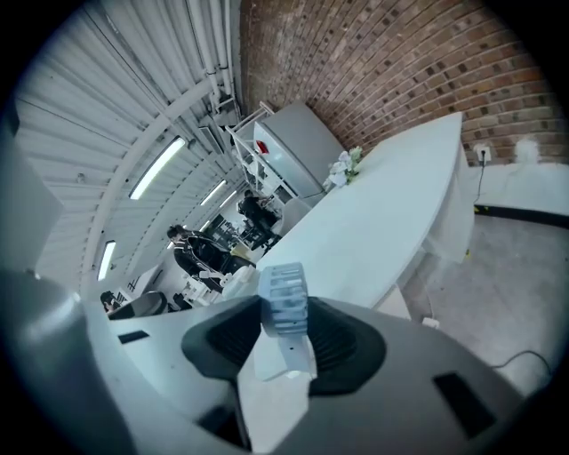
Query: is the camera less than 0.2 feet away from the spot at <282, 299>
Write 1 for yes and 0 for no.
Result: 0
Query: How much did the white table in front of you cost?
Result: Can't tell from the photo.
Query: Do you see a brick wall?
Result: Yes, there's a brick wall.
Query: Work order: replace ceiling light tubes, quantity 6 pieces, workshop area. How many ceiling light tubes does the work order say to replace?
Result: The work order says to replace 6 light tubes.
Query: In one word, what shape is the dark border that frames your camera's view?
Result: Round
